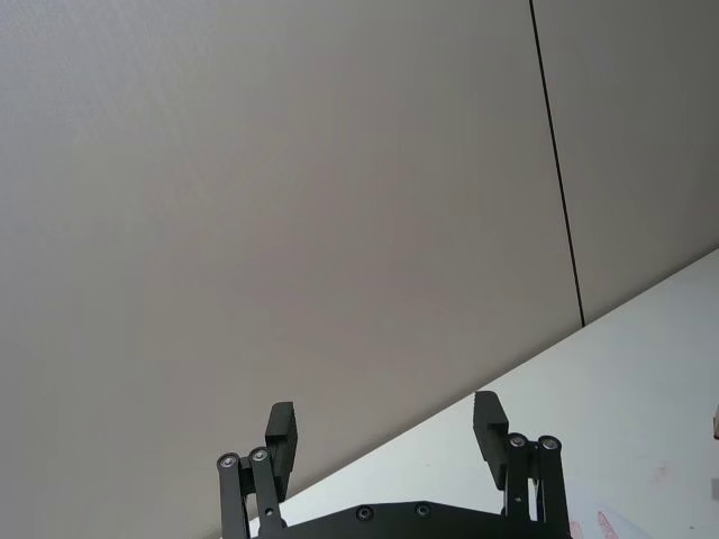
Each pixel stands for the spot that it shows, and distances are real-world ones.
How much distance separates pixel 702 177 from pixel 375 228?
0.559 metres

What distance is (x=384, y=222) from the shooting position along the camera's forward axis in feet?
1.376

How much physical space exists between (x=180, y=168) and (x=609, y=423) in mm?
391

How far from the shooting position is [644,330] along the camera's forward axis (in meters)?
0.437

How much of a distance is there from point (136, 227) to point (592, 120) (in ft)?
1.672

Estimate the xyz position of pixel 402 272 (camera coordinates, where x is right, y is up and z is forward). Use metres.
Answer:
(0.044, -0.001, 0.436)

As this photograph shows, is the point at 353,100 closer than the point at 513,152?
Yes

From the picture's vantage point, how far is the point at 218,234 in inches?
13.98

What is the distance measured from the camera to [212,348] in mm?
367

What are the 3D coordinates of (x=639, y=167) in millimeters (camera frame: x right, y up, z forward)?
(373, 137, 580)

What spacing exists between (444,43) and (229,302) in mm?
313

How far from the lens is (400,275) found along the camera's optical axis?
0.436 meters

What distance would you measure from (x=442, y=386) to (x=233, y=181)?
30.3cm

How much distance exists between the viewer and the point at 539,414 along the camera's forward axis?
0.373m

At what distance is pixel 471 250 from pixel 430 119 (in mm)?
142

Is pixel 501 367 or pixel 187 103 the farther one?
pixel 501 367

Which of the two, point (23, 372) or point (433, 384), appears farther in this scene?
point (433, 384)

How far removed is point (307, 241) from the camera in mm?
388

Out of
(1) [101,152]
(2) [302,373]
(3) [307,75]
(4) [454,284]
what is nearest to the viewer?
(1) [101,152]

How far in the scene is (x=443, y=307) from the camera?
46.6cm

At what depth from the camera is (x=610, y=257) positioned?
22.91 inches

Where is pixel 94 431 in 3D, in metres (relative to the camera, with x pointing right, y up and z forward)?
(-0.204, -0.124, 0.339)

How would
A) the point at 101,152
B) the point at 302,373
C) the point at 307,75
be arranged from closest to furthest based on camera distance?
the point at 101,152, the point at 307,75, the point at 302,373
